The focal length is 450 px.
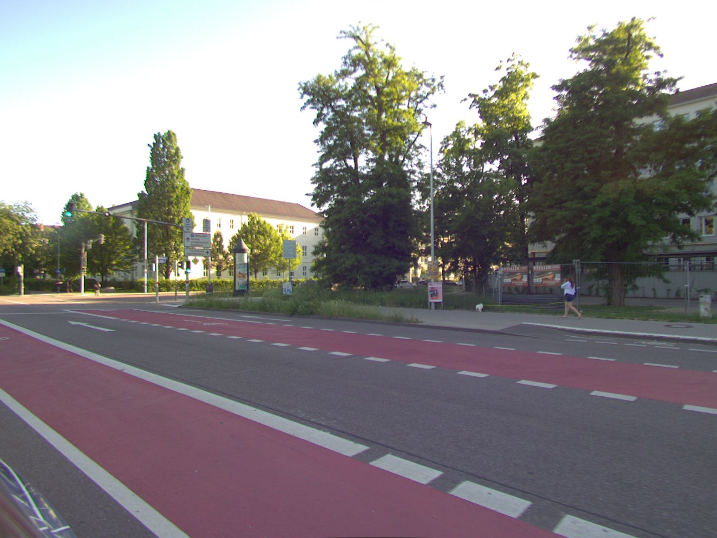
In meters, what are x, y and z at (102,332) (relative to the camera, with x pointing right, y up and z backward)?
(-7.18, -1.75, -12.96)

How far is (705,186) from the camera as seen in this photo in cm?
2029

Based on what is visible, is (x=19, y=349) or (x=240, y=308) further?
(x=240, y=308)

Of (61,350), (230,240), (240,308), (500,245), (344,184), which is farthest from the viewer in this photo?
(230,240)

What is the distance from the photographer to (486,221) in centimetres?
2155

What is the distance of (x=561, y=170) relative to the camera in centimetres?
2596

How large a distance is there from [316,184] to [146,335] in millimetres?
20587

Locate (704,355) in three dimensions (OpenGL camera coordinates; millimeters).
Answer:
(7009, -1694, -8731)

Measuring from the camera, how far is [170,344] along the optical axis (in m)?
10.3

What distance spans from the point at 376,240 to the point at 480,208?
8257 mm

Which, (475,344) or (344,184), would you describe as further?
(344,184)

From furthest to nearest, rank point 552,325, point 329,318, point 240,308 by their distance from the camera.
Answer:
point 240,308
point 329,318
point 552,325

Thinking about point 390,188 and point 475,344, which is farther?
point 390,188

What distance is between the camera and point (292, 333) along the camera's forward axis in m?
12.9

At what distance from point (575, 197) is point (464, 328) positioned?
13.4m

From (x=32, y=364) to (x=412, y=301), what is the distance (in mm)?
16747

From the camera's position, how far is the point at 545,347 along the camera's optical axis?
9826mm

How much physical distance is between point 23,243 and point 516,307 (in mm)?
55555

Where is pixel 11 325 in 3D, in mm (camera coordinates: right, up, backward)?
(-11286, -1779, -15147)

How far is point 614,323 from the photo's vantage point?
1422 centimetres

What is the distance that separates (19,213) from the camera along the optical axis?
172 ft

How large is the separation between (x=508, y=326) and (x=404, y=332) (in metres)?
3.52

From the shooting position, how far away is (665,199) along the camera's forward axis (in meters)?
19.3
